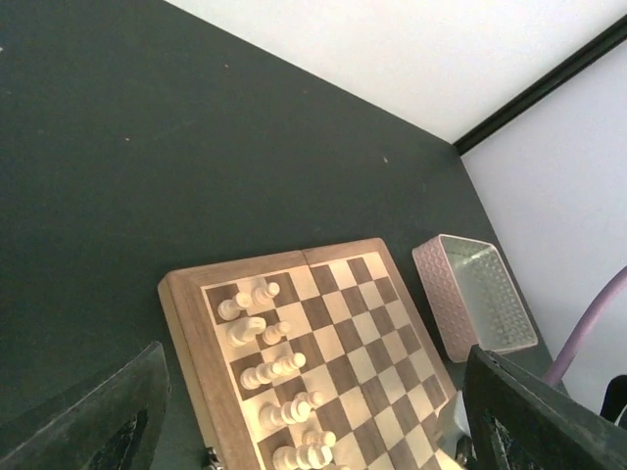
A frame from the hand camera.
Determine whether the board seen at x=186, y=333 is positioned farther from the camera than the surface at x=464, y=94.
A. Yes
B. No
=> B
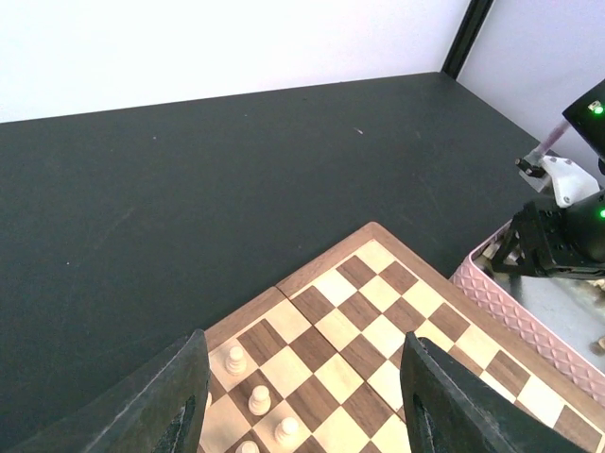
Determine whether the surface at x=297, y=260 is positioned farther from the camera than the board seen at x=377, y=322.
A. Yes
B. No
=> A
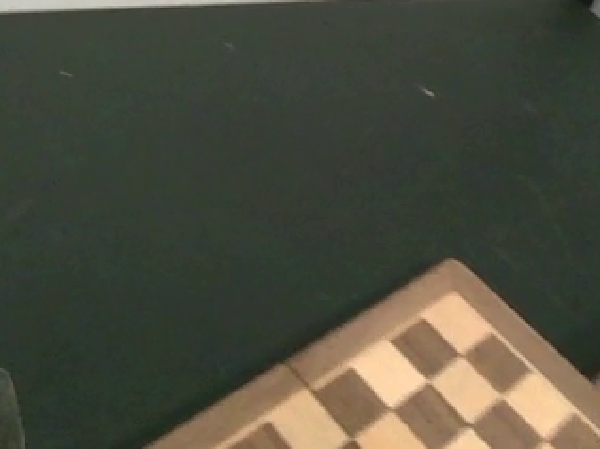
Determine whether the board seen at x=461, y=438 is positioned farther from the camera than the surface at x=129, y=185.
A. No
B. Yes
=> A
